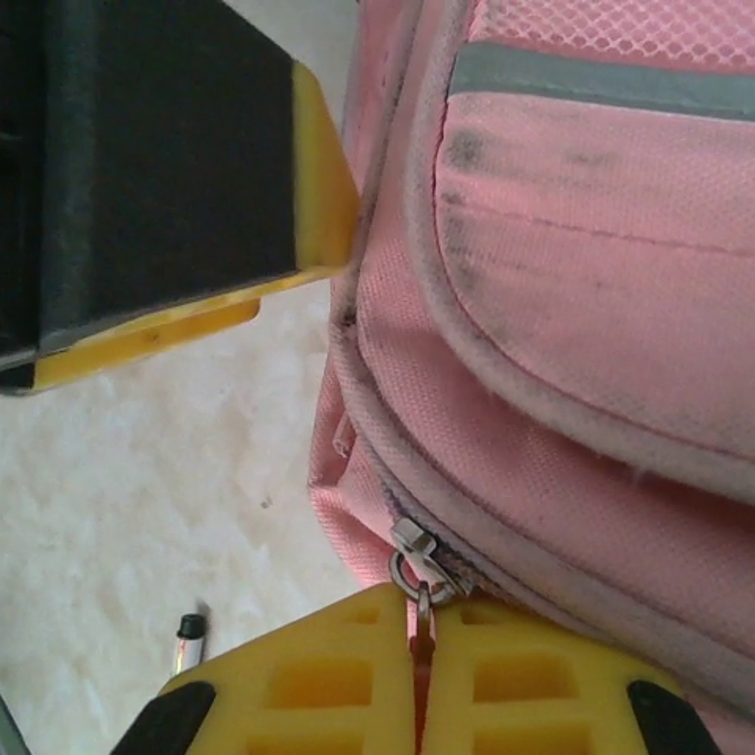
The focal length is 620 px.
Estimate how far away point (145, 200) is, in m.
0.080
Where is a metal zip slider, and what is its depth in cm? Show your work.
Location: (417, 546)
Opposite edges: (391, 537), (452, 598)
Span in pixels = √((452 - 391)² + (598 - 537)²) = 86 px
True span ≈ 1.2 cm
Distance from the camera = focal length × true span / span in pixels = 620 × 1.2 / 86 = 8.7 cm
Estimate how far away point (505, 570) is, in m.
0.082
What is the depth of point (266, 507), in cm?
24.6
